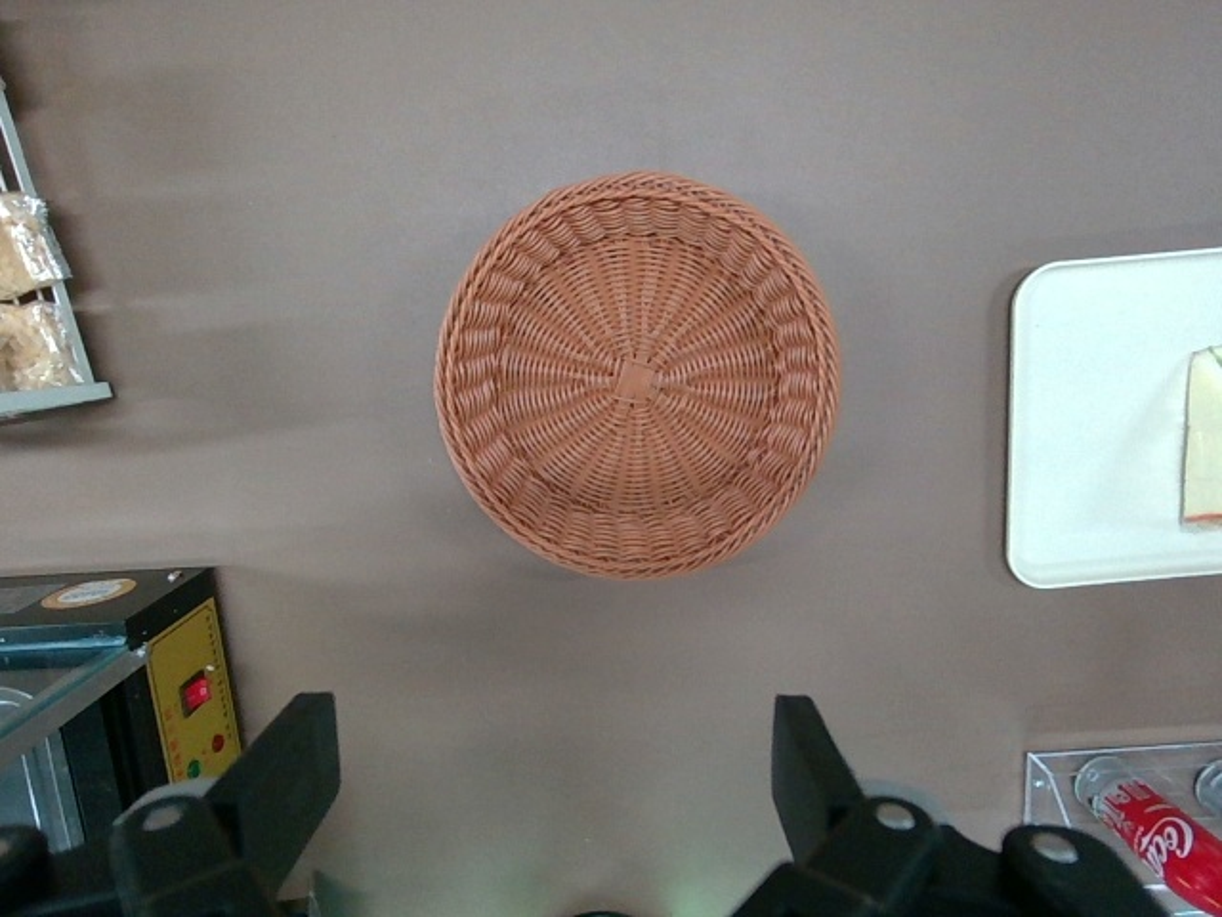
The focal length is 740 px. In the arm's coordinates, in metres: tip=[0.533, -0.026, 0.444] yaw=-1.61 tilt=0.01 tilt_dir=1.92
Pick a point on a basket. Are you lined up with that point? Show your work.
Basket: pixel (636, 377)
Where the gripper would land: (604, 441)
Gap right in the image ≈ 0.026 m
Gap up in the image ≈ 0.050 m
Image right, in the arm's axes = (cos(yaw), sin(yaw)) = (cos(-1.61), sin(-1.61)) = (-0.039, -0.999)
Image up, in the arm's axes = (-sin(yaw), cos(yaw)) = (0.999, -0.039)
Move = gap right × image right + gap up × image up = 0.026 × (-0.039, -0.999) + 0.050 × (0.999, -0.039) = (0.049, -0.028) m
New position = tip + move = (0.533, -0.026) + (0.049, -0.028) = (0.582, -0.054) m
Length of the move = √(0.049² + (-0.028)²) = 0.056 m
Lined up (within 0.02 m)? 0.056 ≥ 0.02, so no
